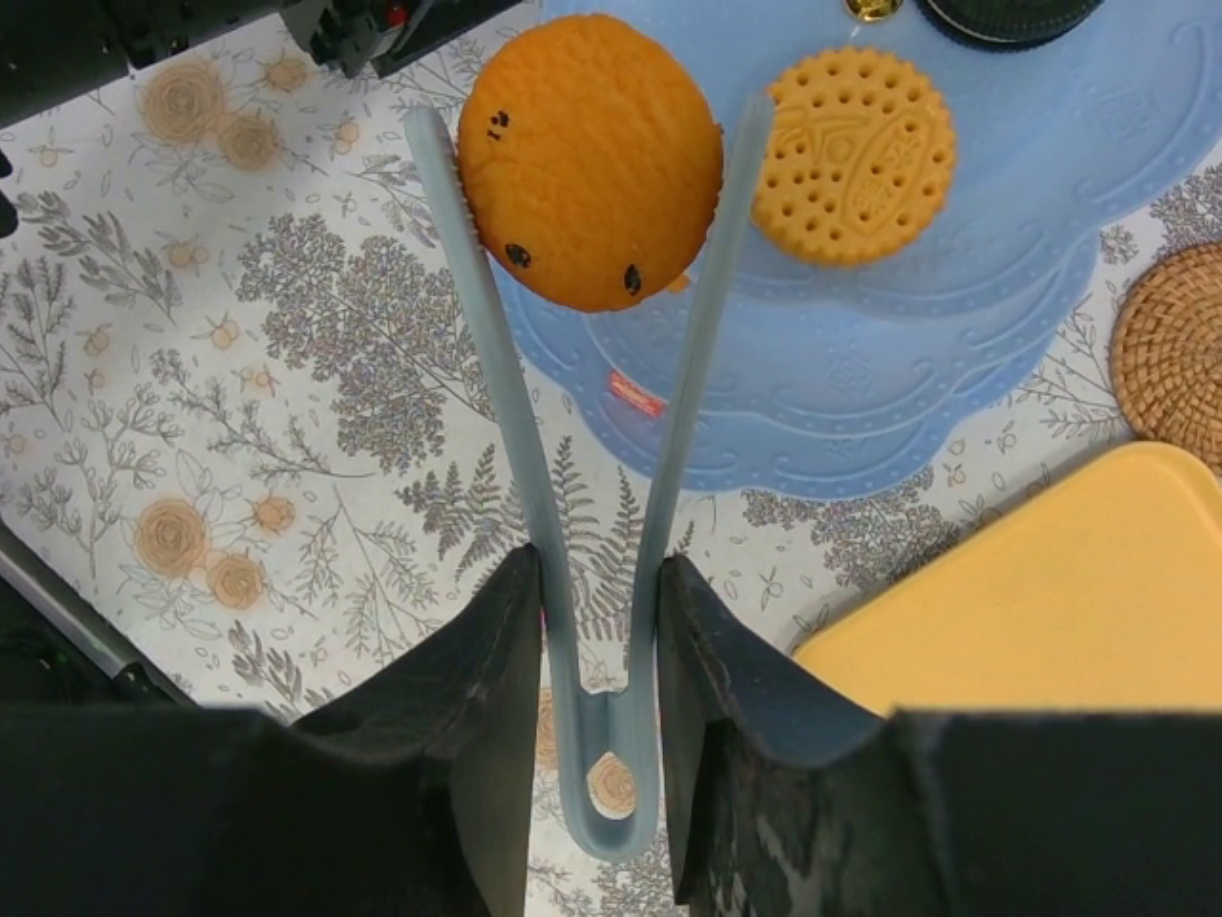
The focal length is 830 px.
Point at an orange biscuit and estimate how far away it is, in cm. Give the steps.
Position in the image: (863, 142)
Edge pixels: (843, 265), (871, 51)
Apparent span = √((871 − 843)² + (265 − 51)²) = 216 px
Actual span ≈ 4.7 cm
Depth = focal length × actual span / apparent span = 830 × 4.7 / 216 = 18.1 cm
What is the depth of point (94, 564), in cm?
41.8
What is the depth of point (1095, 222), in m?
0.178
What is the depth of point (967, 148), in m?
0.186
